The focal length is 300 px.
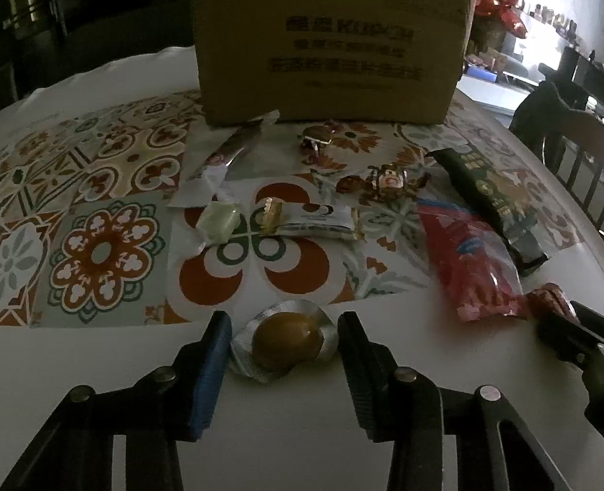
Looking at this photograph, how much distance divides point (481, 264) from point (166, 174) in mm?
207

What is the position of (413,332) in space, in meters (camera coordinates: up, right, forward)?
(-0.041, 0.054, 0.130)

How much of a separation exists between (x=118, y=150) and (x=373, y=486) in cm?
29.3

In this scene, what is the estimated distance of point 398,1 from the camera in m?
0.158

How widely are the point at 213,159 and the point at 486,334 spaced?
0.188 meters

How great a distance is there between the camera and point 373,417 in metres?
0.068

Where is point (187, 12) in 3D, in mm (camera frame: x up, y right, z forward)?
(506, -239, 457)

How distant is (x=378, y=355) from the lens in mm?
90

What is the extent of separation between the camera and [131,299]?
0.131m

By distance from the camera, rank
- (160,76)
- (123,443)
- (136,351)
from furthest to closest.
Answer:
(160,76) > (136,351) > (123,443)

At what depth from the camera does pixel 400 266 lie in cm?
15.4

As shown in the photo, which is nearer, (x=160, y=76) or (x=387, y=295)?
(x=387, y=295)

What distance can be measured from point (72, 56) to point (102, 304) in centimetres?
70.3

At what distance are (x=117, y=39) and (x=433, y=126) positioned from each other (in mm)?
665

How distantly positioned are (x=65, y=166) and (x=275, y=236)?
0.218 m

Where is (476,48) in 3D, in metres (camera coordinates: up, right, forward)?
(1.636, 1.496, 1.762)

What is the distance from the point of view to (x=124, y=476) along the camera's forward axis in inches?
3.02

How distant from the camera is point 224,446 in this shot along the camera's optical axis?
9.4cm

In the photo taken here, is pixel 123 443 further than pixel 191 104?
No

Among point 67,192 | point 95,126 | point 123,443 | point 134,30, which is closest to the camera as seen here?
point 123,443

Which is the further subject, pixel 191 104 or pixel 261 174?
pixel 191 104

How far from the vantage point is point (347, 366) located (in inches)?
4.08

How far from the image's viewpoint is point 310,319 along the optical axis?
0.117 m
